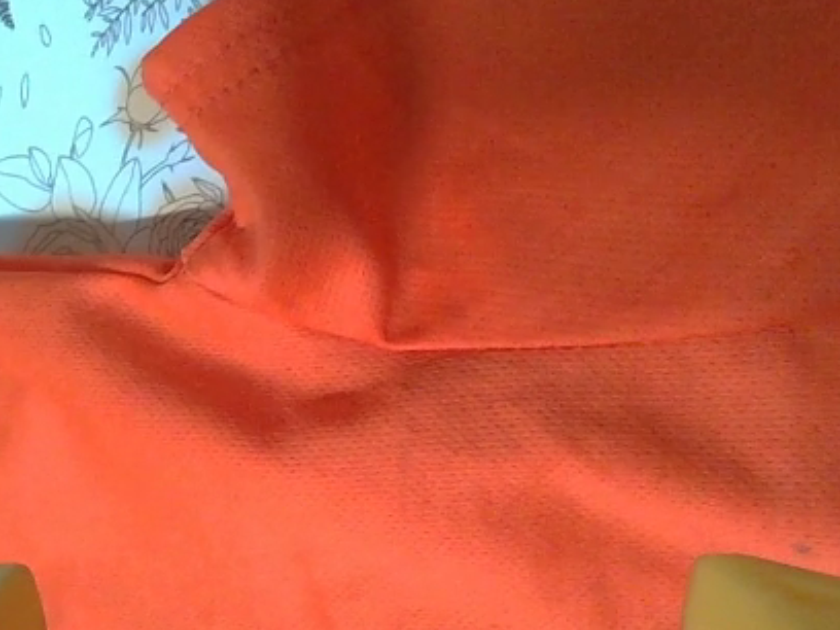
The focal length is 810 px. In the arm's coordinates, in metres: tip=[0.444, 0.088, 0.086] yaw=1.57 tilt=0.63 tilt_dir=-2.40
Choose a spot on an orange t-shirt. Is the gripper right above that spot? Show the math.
Orange t-shirt: at (598, 281)
Where the gripper would land: (519, 477)
Gap right in the image ≈ 0.016 m
Gap up in the image ≈ 0.037 m
Image right, in the arm's axes = (cos(yaw), sin(yaw)) = (cos(1.57), sin(1.57)) = (0.001, 1.000)
Image up, in the arm's axes = (-sin(yaw), cos(yaw)) = (-1.000, 0.001)
Move = gap right · image right + gap up · image up = 0.016 · (0.001, 1.000) + 0.037 · (-1.000, 0.001) = (-0.037, 0.016) m
New position = tip + move = (0.444, 0.088) + (-0.037, 0.016) = (0.407, 0.104) m
Length of the move = √((-0.037)² + 0.016²) = 0.040 m
Lined up (within 0.02 m)? 0.040 ≥ 0.02, so no
